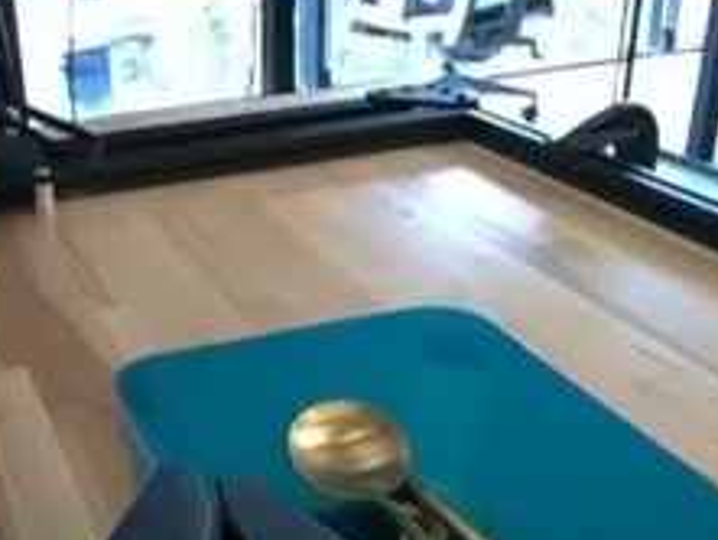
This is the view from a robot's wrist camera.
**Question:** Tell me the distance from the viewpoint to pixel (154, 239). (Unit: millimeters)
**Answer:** approx. 604 mm

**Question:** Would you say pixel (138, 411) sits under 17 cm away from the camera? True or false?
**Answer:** false

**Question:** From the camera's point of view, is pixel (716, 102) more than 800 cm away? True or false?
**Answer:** false

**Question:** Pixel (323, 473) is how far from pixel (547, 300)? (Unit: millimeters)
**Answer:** approx. 235 mm

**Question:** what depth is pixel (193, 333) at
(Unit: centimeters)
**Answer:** approx. 49.4 cm

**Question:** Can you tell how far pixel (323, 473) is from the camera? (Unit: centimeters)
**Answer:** approx. 33.2 cm

